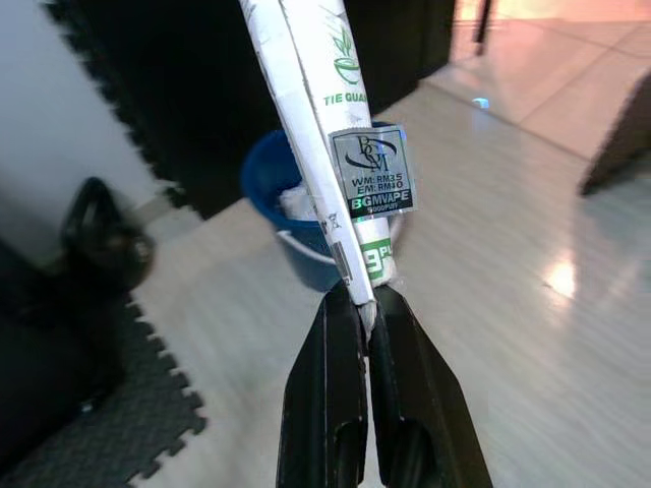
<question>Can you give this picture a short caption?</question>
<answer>Gripper holding white packaging above a blue bucket</answer>
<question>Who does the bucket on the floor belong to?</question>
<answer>The photo doesn't show who owns the bucket.</answer>
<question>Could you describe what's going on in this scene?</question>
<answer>A black gripper is holding a piece of white packaging with green printing and a silver label. Behind it, a blue bucket with something white inside stands on a pale, shiny floor. Dark interlocking mats with jagged edges are on the left.</answer>
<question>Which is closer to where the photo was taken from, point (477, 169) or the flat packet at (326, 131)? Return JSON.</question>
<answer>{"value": "flat packet at (326, 131)"}</answer>
